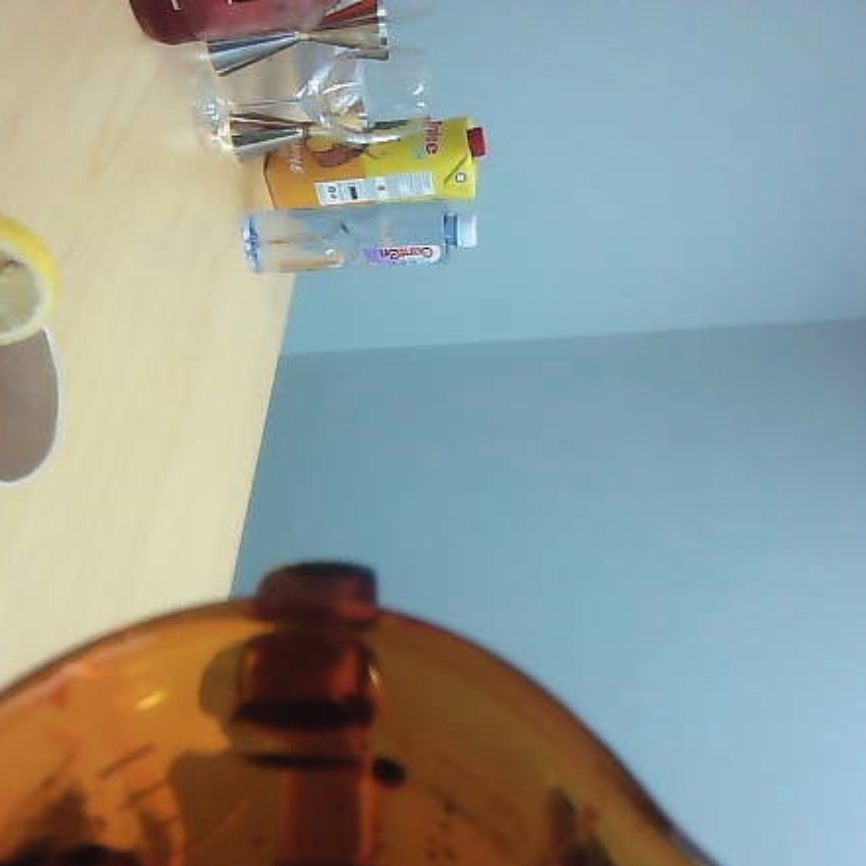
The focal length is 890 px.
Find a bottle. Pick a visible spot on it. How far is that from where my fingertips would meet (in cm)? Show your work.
Where the fingertips would meet: at (312, 816), depth ~ 9.6 cm
Bottle: at (387, 234), depth ~ 90.3 cm
Ahead = object depth - fingertip depth = 90.3 - 9.6 = 80.7 cm
Right of the fingertips ~ 0.0 cm
Down from the fingertips ~ -27.4 cm
Total distance = sqrt(ahead**2 + right**2 + down**2) = sqrt(80.7**2 + 0.0**2 + (-27.4)**2) = 85.2 cm
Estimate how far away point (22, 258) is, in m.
0.30
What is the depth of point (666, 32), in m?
1.97
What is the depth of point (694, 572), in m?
2.12
